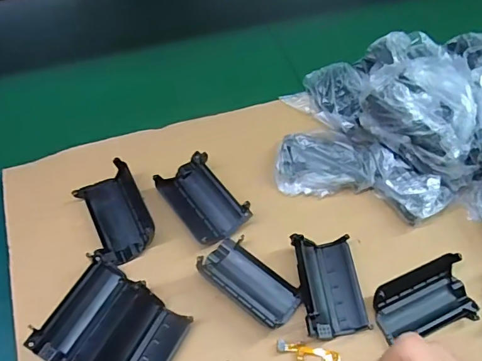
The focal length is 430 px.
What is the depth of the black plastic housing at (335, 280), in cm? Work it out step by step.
Edges: (302, 234), (321, 340)
Physical size ≈ 7.6 cm
Apparent size = √((321 - 302)² + (340 - 234)²) = 108 px
Distance from the camera = focal length × physical size / apparent size = 430 × 7.6 / 108 = 30.3 cm
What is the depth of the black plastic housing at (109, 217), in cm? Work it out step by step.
Edges: (100, 181), (138, 256)
Physical size ≈ 6.4 cm
Apparent size = √((138 - 100)² + (256 - 181)²) = 84 px
Distance from the camera = focal length × physical size / apparent size = 430 × 6.4 / 84 = 32.8 cm
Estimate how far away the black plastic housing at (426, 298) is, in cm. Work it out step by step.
Edges: (375, 316), (464, 286)
Physical size ≈ 6.6 cm
Apparent size = √((464 - 375)² + (316 - 286)²) = 94 px
Distance from the camera = focal length × physical size / apparent size = 430 × 6.6 / 94 = 30.2 cm
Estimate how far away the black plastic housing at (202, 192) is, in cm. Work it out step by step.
Edges: (180, 166), (233, 234)
Physical size ≈ 6.7 cm
Apparent size = √((233 - 180)² + (234 - 166)²) = 86 px
Distance from the camera = focal length × physical size / apparent size = 430 × 6.7 / 86 = 33.5 cm
